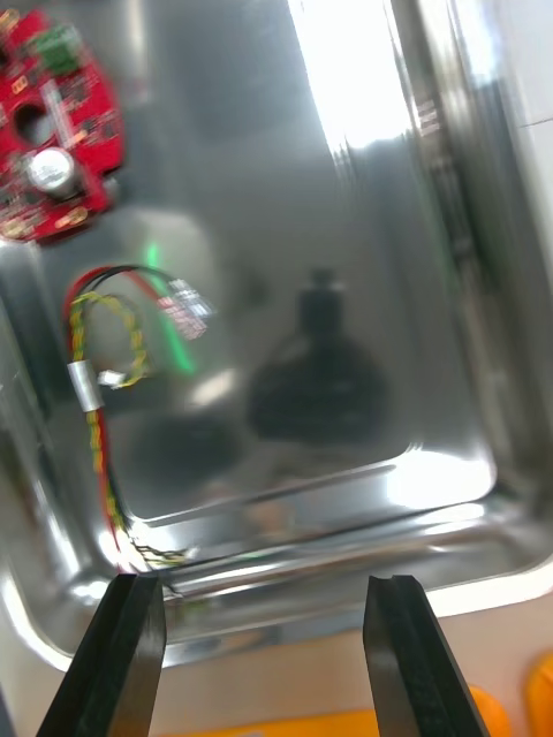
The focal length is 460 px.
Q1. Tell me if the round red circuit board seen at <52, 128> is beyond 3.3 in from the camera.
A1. yep

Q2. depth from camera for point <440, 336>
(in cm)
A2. 19.7 cm

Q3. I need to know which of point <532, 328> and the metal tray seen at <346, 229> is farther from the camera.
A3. the metal tray seen at <346, 229>

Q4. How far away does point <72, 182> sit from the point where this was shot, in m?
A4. 0.186 m

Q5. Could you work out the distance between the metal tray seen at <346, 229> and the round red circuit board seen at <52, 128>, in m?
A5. 0.136 m

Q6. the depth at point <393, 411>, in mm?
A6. 203 mm

